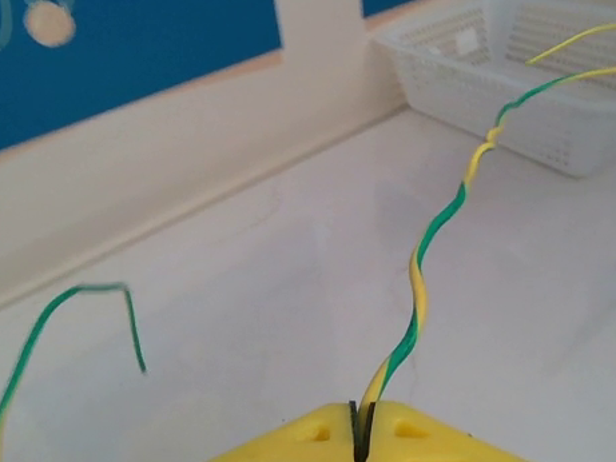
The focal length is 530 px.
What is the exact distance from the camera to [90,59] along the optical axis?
497 millimetres

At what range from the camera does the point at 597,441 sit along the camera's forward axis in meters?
0.32

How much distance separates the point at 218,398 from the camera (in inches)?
15.46

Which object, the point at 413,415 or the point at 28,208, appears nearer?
the point at 413,415

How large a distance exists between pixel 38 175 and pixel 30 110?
6.1cm

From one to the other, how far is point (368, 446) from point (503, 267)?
0.42 meters

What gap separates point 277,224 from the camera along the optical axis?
55.5cm

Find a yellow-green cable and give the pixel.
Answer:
[441,218]

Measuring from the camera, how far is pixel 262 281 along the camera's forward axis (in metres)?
0.49

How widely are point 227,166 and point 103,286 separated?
20.1 centimetres

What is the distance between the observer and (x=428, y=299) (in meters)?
0.44

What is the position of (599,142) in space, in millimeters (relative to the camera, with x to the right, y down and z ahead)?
(287, -88, 493)

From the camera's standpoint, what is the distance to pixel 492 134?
1.882ft

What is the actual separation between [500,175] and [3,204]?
1.628 ft

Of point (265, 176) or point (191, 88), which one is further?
point (265, 176)

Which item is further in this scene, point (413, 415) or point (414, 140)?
point (414, 140)

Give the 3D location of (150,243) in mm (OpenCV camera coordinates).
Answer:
(-162, 13, 560)

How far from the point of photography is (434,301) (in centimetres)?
43.6
